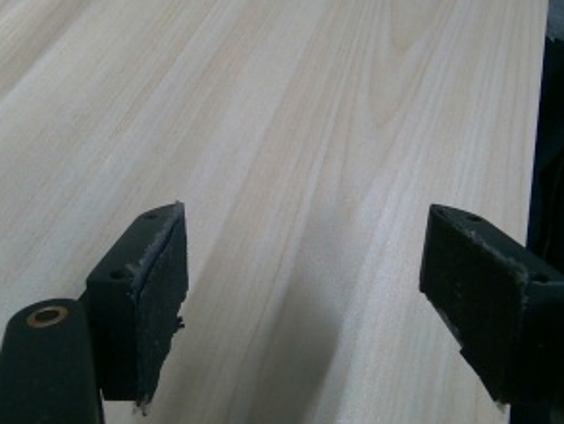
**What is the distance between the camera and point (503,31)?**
201mm

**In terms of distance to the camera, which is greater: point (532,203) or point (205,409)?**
point (532,203)

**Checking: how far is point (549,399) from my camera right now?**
69mm

